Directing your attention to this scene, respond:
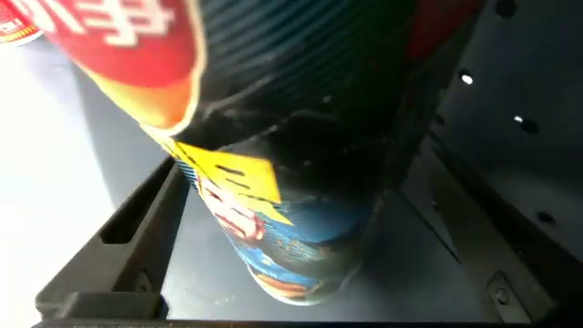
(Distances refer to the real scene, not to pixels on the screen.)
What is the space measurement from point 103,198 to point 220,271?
0.100 metres

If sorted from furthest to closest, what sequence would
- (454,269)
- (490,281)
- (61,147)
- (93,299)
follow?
(61,147), (454,269), (490,281), (93,299)

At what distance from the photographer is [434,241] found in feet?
0.552

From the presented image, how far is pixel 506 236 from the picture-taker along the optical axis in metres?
0.075

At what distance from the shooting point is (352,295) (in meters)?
0.169

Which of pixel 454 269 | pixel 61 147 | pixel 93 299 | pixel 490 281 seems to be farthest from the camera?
pixel 61 147

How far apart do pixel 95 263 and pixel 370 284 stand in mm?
143

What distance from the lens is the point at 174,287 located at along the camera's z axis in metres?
0.171

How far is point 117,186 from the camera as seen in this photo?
20.5 centimetres

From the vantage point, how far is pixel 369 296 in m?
0.169

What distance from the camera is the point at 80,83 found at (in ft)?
0.833

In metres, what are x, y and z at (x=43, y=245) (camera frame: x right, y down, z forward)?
(-0.159, 0.053, 0.192)

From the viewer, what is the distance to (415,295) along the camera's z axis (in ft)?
0.550

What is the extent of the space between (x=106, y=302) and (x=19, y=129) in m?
0.257

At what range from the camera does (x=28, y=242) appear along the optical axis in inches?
7.62

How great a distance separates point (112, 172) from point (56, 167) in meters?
0.047

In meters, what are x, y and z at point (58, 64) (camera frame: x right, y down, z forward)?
(-0.209, -0.089, 0.268)

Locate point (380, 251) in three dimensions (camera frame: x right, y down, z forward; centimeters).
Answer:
(5.2, 5.2, 17.4)

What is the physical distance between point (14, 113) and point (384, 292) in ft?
1.032

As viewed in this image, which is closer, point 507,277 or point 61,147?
point 507,277

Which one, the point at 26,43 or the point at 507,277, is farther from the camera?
the point at 26,43

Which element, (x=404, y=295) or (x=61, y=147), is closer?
(x=404, y=295)
